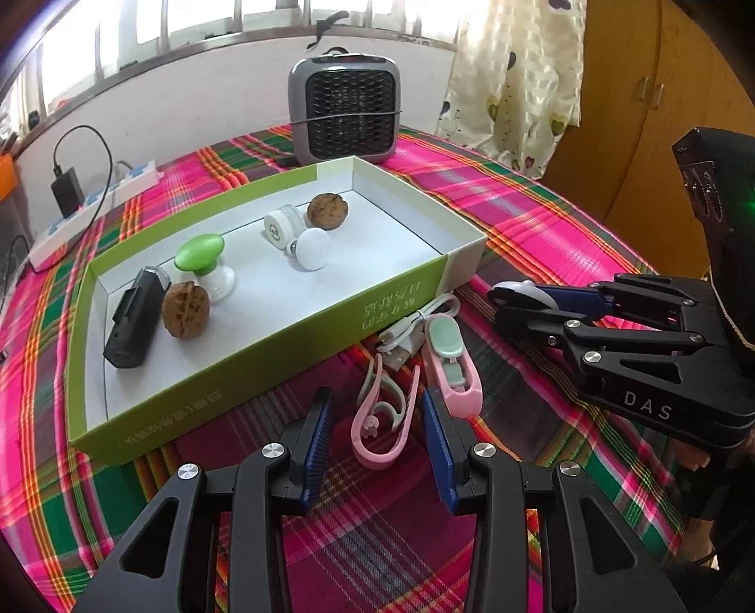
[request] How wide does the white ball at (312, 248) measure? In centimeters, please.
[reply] 2.1 cm
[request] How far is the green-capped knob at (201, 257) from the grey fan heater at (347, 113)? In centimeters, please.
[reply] 20.4 cm
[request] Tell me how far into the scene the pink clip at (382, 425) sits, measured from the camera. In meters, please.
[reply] 0.122 m
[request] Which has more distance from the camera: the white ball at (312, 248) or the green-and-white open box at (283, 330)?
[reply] The white ball
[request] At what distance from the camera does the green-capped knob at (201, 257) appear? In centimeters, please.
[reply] 13.8 cm
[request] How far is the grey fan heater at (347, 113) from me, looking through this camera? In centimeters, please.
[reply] 23.1 cm
